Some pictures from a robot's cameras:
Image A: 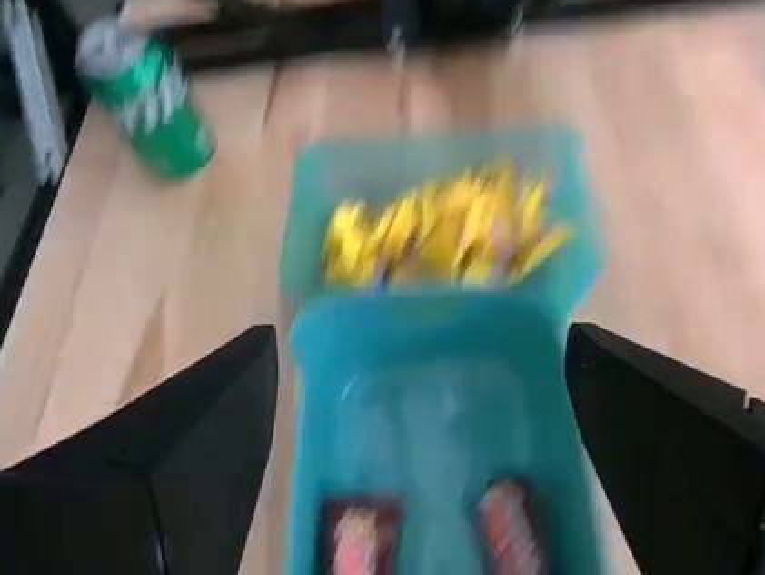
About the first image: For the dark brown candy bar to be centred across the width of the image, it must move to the left.
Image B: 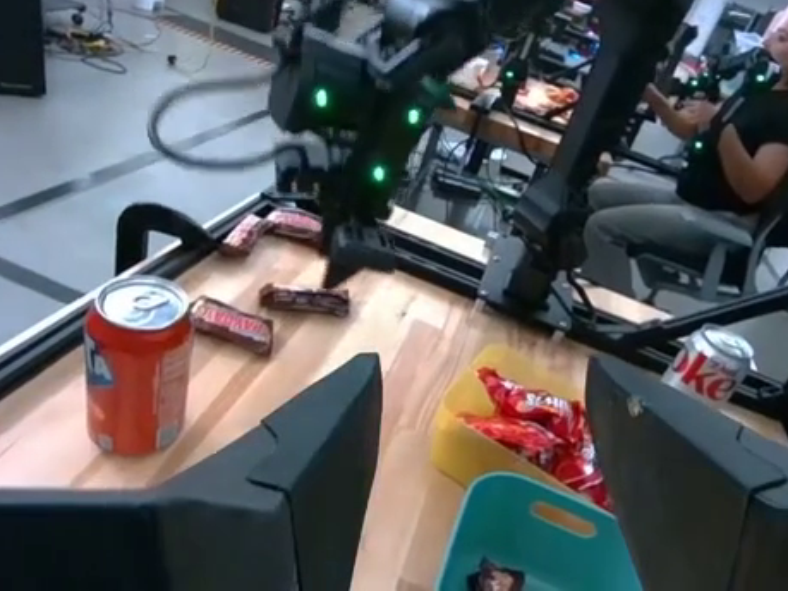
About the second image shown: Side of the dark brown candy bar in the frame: left.
